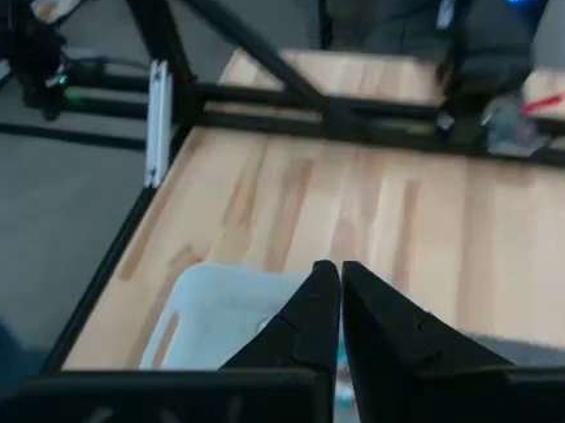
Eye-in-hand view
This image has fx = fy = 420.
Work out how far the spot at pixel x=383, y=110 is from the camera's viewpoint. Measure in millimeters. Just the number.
552
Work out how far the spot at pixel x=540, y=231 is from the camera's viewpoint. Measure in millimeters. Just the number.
443
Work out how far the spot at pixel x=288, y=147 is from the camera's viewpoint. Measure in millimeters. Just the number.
560
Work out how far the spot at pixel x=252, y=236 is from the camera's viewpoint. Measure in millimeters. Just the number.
487
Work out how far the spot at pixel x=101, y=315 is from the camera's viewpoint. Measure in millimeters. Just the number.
453
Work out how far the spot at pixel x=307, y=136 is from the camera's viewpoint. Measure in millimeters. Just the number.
562
